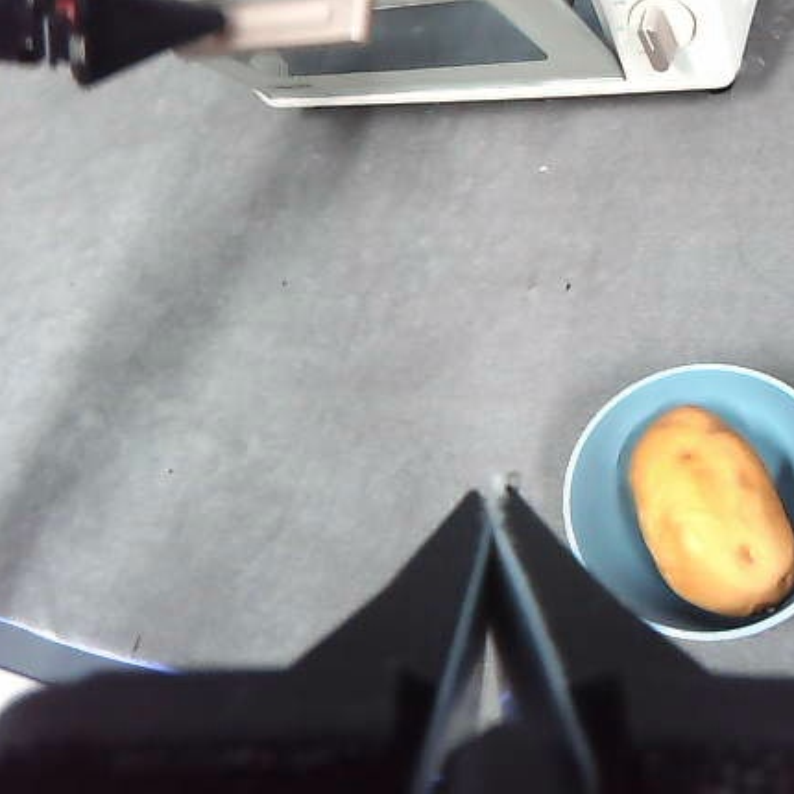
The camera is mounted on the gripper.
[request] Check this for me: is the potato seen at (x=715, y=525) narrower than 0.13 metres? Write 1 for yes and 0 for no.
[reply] 1
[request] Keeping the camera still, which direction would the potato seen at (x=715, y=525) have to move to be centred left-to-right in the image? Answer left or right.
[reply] Left
